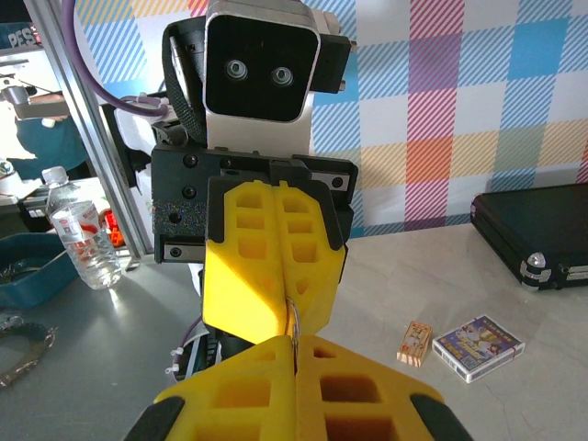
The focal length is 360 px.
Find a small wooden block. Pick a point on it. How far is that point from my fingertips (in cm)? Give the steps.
Where the fingertips would meet: at (295, 358), depth ≈ 9.3 cm
Small wooden block: at (411, 353), depth ≈ 44.5 cm
Ahead = object depth − fingertip depth = 44.5 − 9.3 = 35.2 cm
Right of the fingertips ≈ 14.9 cm
Down from the fingertips ≈ 12.8 cm
Total distance = √(ahead² + right² + down²) = √(35.2² + 14.9² + 12.8²) = 40.3 cm
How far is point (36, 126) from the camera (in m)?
0.877
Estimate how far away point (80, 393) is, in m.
0.470
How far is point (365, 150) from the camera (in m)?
0.683
